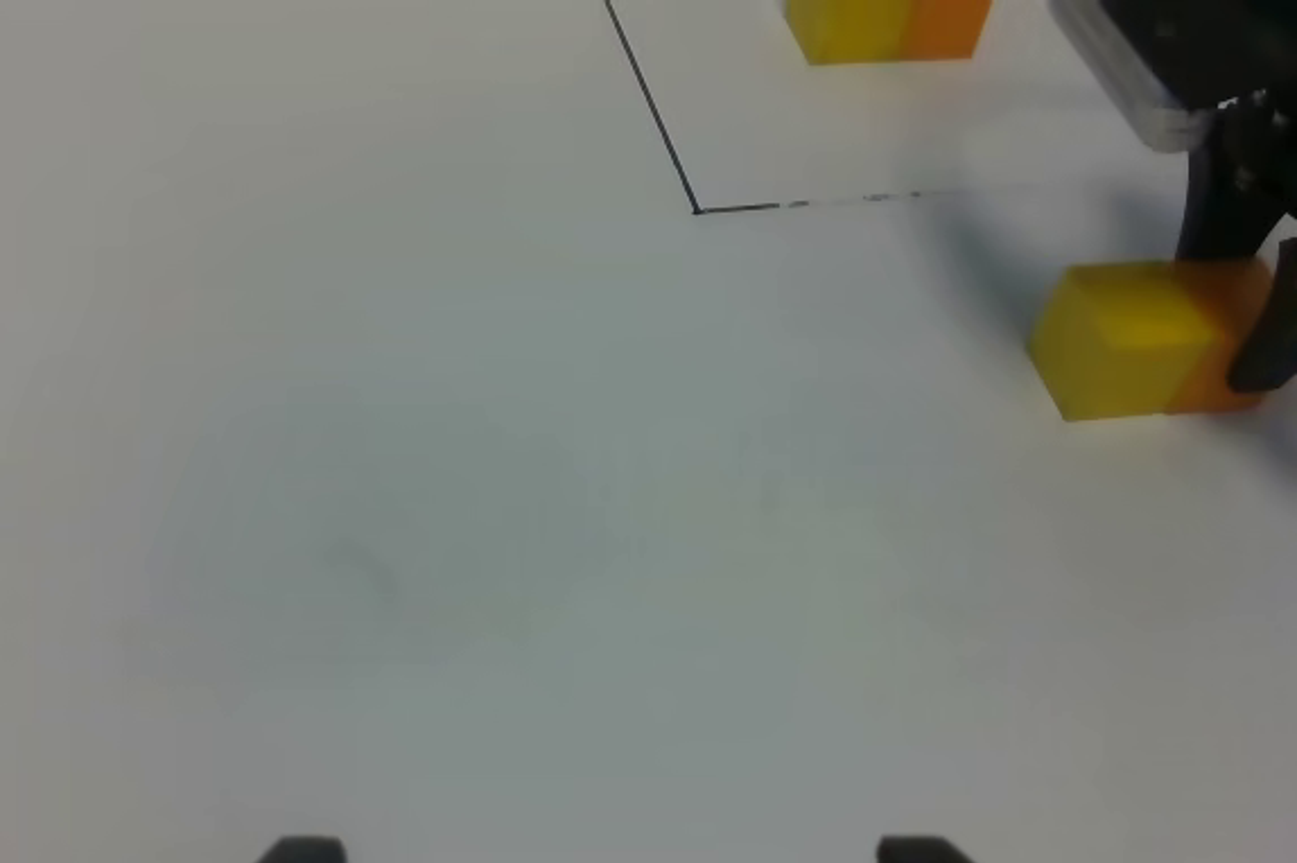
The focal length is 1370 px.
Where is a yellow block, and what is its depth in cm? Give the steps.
Location: (1133, 337)
Opposite edges: (1146, 263), (1156, 411)
Apparent size = √((1156 − 1146)² + (411 − 263)²) = 148 px
True size ≈ 5.1 cm
Depth = focal length × true size ÷ apparent size = 1370 × 5.1 ÷ 148 = 47.2 cm
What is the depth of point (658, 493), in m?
0.455
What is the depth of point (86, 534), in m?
0.433
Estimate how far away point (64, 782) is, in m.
0.382
